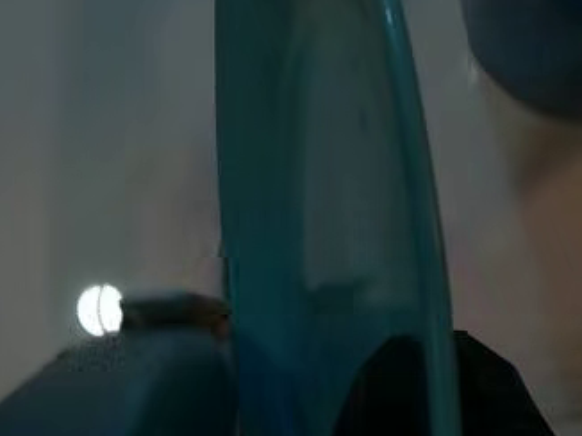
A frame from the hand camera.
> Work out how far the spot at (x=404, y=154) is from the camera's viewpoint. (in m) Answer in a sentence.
In camera coordinates, the spot at (x=404, y=154) has a depth of 0.069 metres.
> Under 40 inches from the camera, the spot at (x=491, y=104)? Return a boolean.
true
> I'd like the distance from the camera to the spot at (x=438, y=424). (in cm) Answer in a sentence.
The distance between the lens and the spot at (x=438, y=424) is 6.8 centimetres.
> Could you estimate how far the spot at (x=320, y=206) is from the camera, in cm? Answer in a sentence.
From where the picture was taken, the spot at (x=320, y=206) is about 15.8 centimetres away.
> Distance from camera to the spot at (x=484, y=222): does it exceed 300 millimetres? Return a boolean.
true
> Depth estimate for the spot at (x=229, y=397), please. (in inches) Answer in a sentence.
From the lens, the spot at (x=229, y=397) is about 7.8 inches away.
